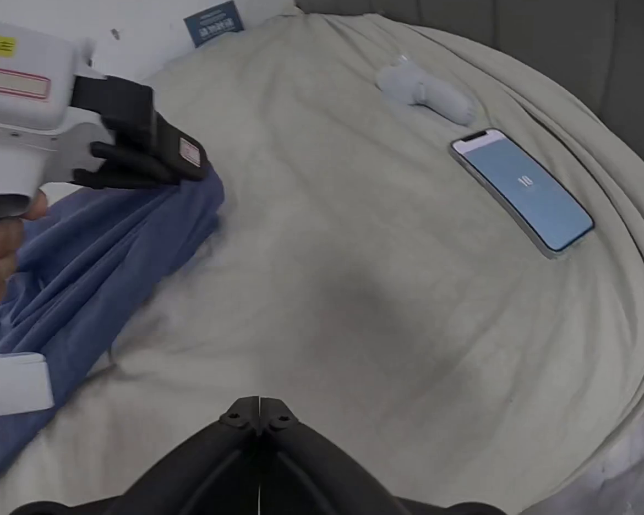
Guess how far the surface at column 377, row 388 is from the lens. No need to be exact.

approx. 7 in

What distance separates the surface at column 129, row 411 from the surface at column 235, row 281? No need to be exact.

approx. 5 in

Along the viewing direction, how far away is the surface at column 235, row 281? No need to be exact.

approx. 9 in

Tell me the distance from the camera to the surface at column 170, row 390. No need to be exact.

approx. 7 in

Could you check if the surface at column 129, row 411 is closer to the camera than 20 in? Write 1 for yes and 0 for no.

1

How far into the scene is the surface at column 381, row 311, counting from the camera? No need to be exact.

approx. 8 in

